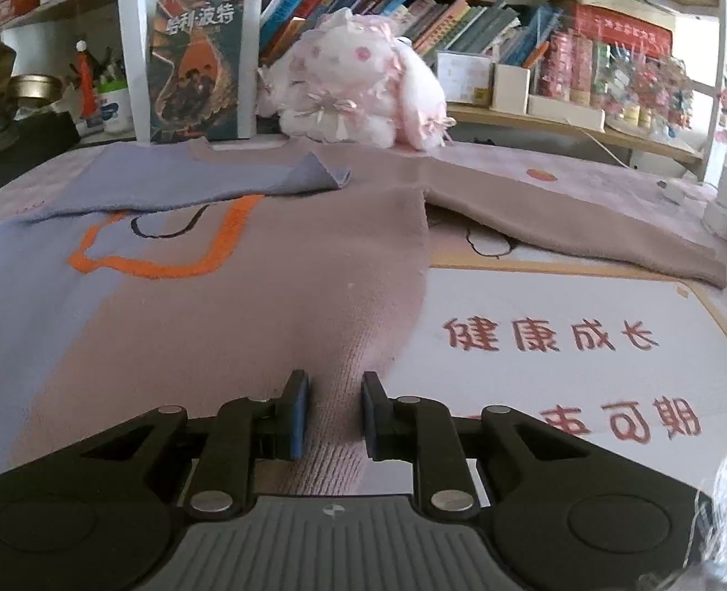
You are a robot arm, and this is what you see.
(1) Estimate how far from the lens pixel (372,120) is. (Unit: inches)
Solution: Approximately 17.5in.
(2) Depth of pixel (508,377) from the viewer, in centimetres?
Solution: Approximately 18.4cm.
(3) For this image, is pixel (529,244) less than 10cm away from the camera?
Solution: No.
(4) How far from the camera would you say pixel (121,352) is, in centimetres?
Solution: Approximately 15.7cm.
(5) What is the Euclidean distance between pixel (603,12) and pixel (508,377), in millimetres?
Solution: Approximately 631mm.
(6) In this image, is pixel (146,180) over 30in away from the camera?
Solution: No.
